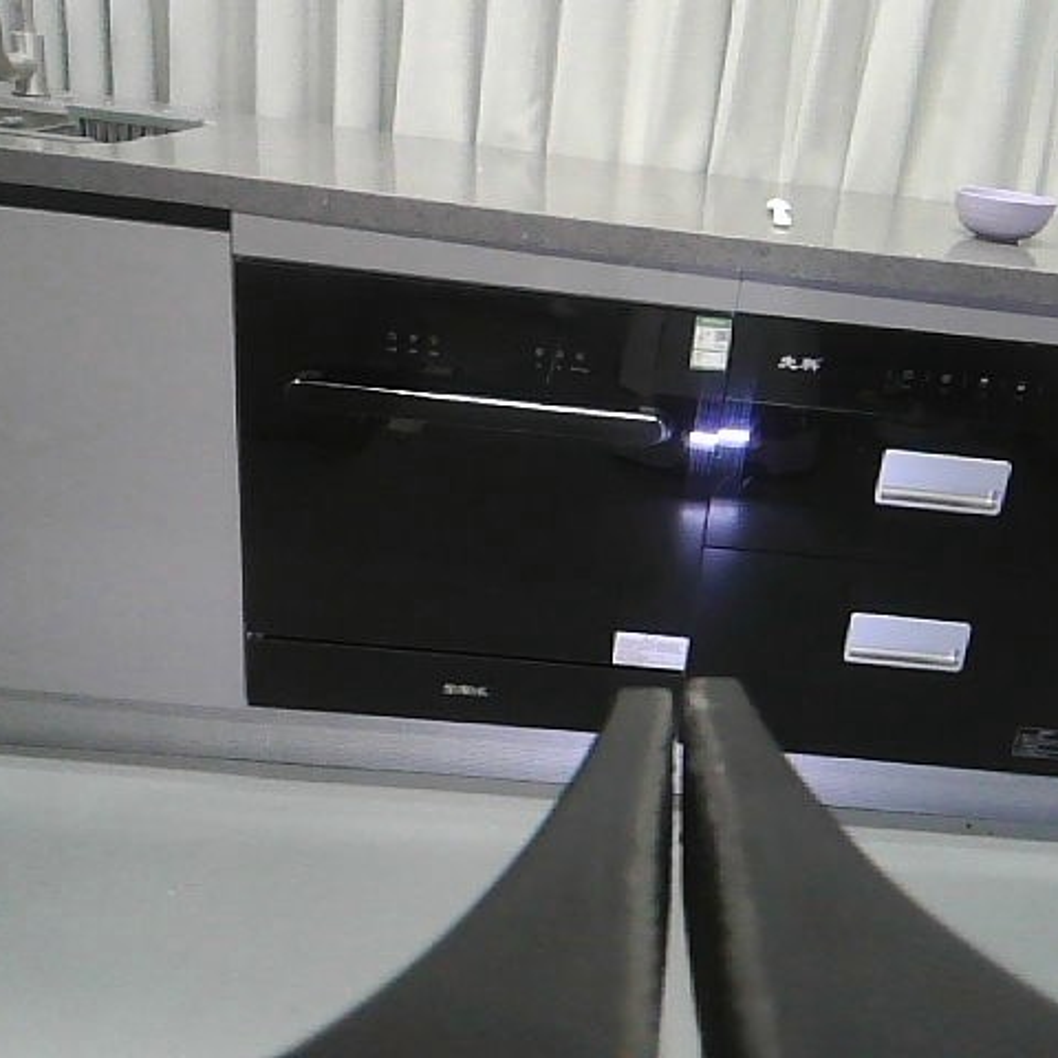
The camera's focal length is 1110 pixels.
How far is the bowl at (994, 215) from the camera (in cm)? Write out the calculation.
Real span ≈ 11.2 cm
Edges: (958, 211), (1047, 222)
Span in the image = √((1047 − 958)² + (222 − 211)²) = 90 px
Distance from the camera = focal length × real span ÷ span in the image = 1110 × 11.2 ÷ 90 = 138.1 cm
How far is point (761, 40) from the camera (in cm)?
177.3
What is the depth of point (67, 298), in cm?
128.0
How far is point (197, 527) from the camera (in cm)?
139.7
